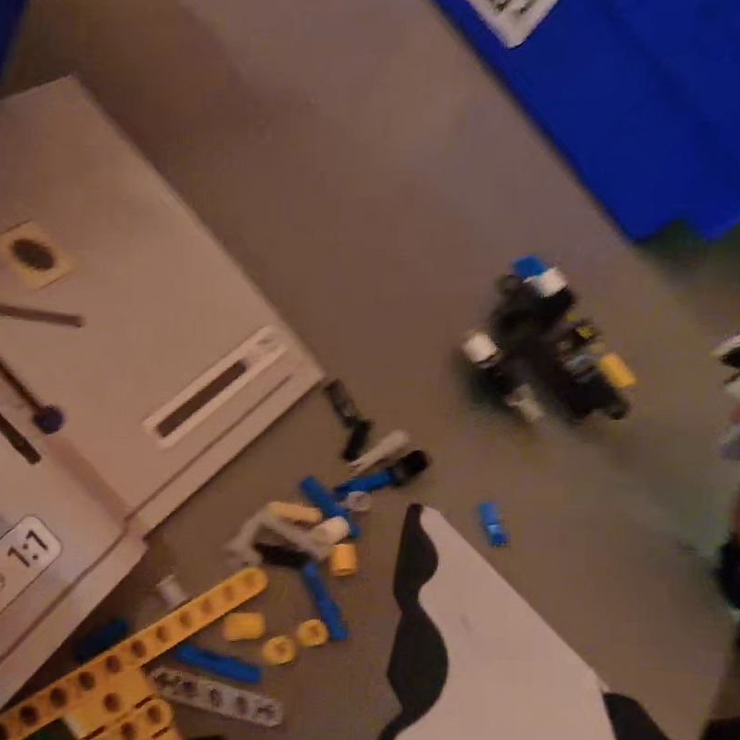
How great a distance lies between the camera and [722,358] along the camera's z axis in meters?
0.243

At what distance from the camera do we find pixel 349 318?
28.7 centimetres

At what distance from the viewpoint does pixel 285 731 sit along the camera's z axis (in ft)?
0.607

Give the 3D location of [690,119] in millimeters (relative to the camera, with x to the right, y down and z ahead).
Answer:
(130, -99, 413)

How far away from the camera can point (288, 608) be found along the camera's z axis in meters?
0.207

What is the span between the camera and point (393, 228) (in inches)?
13.04

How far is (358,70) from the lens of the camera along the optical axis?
0.371 metres

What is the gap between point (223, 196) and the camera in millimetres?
278

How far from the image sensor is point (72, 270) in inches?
8.47

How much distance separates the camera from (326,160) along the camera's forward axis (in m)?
0.326
